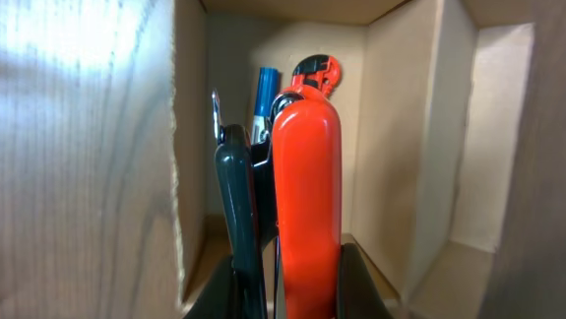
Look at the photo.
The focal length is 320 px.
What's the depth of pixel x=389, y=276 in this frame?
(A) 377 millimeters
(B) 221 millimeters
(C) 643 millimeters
(B) 221 millimeters
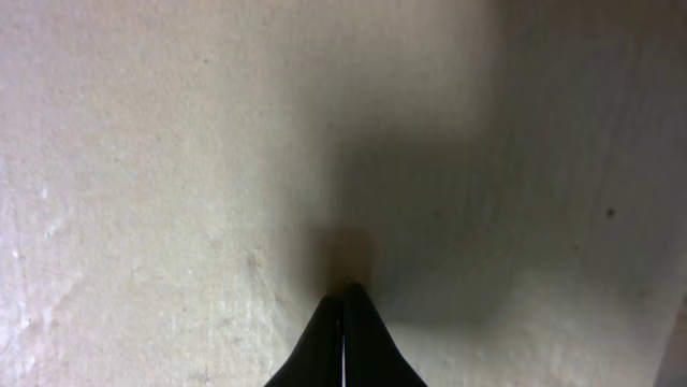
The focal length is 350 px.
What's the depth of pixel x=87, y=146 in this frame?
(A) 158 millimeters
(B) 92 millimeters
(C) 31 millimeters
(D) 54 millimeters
(B) 92 millimeters
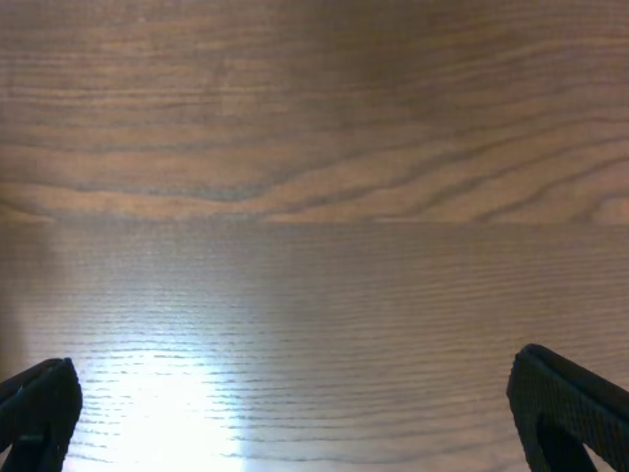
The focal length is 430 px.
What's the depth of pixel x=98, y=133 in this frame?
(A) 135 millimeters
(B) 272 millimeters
(B) 272 millimeters
